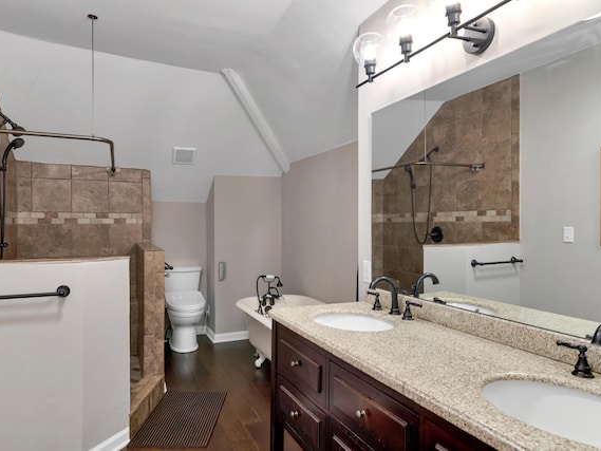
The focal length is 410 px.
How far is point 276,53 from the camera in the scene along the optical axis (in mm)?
2967

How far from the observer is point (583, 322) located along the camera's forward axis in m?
1.23

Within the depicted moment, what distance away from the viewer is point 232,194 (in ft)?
15.1

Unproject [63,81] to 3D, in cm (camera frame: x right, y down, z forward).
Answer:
(-187, -114, 326)

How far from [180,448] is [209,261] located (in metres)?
2.52

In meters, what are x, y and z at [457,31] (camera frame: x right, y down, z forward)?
(0.59, -0.73, 1.54)

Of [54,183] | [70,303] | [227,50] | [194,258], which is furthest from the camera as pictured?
[194,258]

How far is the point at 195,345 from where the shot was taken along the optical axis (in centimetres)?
430

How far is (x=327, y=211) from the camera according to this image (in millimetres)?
3690

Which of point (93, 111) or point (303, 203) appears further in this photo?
point (303, 203)

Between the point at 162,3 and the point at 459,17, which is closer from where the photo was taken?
the point at 459,17

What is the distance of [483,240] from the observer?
1599 millimetres

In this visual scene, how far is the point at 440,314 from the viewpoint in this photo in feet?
5.60

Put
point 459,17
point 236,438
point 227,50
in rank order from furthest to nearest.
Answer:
point 227,50
point 236,438
point 459,17

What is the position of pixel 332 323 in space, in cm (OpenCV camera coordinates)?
(15, 46, 193)

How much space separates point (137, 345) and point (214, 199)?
167cm

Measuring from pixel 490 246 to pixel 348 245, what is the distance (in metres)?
1.86

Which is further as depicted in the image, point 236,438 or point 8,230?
point 8,230

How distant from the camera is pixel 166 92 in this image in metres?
3.63

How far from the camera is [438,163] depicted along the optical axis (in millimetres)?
1817

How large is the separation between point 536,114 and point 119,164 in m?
3.74

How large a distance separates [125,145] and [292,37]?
2073 millimetres

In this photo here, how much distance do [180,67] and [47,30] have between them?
97cm
